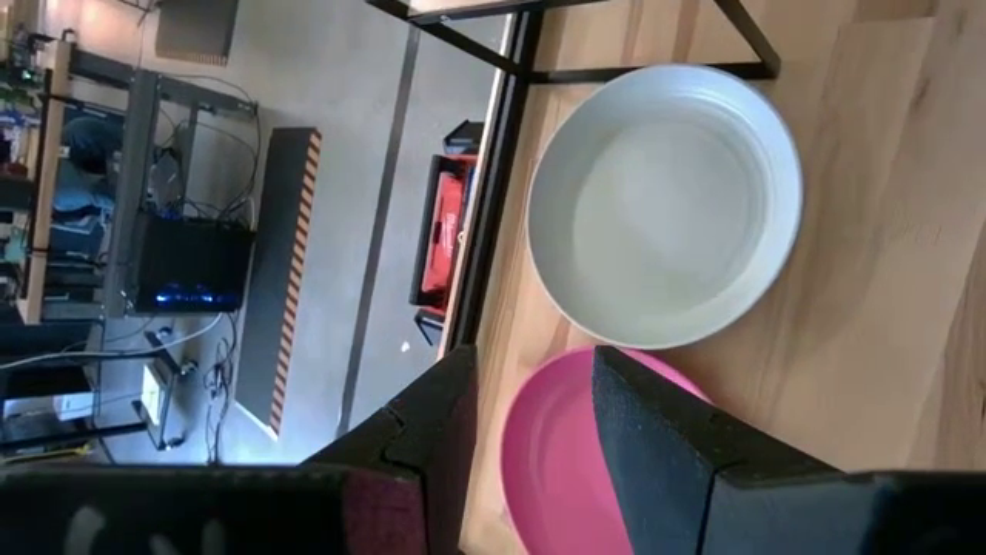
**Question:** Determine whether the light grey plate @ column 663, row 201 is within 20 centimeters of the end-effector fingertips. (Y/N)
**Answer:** N.

